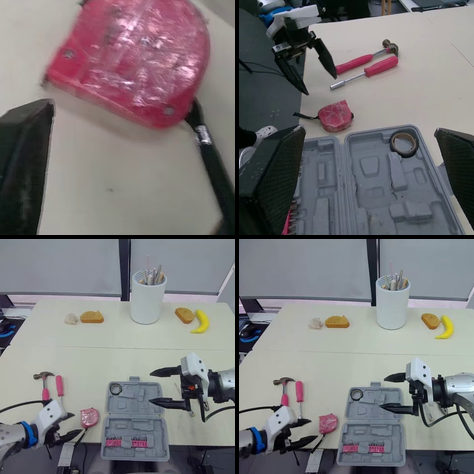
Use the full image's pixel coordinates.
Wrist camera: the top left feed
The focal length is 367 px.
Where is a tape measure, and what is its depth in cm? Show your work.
Location: (134, 50)
Endpoints: (75, 21), (202, 78)
Apparent size = √((202 - 75)² + (78 - 21)²) = 139 px
True size ≈ 5.5 cm
Distance from the camera = focal length × true size / apparent size = 367 × 5.5 / 139 = 14.5 cm
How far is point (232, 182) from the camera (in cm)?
15.3
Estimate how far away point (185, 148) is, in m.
0.154
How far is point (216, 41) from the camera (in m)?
0.166
